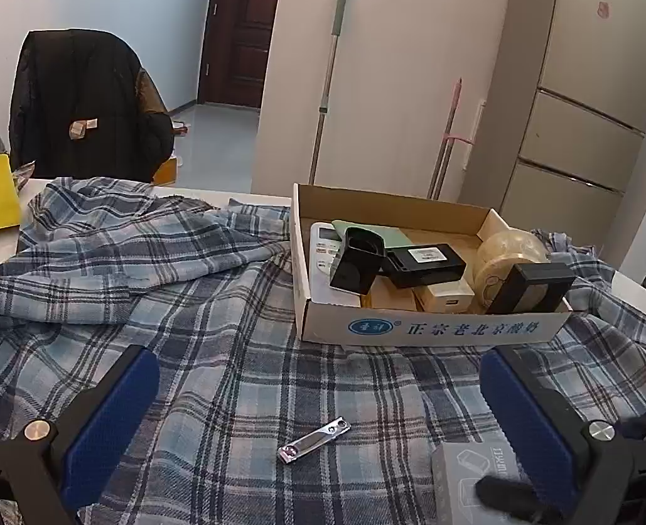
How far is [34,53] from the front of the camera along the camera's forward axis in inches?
34.60

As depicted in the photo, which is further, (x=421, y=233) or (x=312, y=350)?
(x=421, y=233)

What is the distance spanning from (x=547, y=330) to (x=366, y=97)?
140.5 cm

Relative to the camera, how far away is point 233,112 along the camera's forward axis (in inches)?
151.26

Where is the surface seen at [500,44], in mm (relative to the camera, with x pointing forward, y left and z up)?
(1295, -747, 891)

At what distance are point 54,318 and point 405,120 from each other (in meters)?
1.558

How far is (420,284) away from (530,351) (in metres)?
0.116

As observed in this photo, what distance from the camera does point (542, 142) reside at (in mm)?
1077

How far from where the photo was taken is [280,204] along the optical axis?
1.498 ft

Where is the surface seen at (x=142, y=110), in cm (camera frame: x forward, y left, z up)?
(118.2, 64.0, 52.9)

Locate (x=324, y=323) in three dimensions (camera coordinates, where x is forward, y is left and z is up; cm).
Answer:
(25.7, -0.1, -4.1)

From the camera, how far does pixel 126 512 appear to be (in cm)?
13.1

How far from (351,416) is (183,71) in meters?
4.010

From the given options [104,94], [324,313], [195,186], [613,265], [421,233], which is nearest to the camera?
[324,313]

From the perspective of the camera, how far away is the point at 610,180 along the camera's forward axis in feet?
3.624

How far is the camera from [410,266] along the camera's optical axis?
0.998 feet

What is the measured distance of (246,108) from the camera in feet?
13.192

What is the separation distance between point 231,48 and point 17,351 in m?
4.286

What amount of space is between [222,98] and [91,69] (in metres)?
3.201

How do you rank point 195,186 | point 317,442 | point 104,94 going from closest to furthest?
point 317,442 < point 104,94 < point 195,186

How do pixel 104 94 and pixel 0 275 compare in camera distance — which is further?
pixel 104 94

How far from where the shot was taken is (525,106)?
1089 millimetres

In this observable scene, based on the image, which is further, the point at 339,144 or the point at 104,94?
the point at 339,144
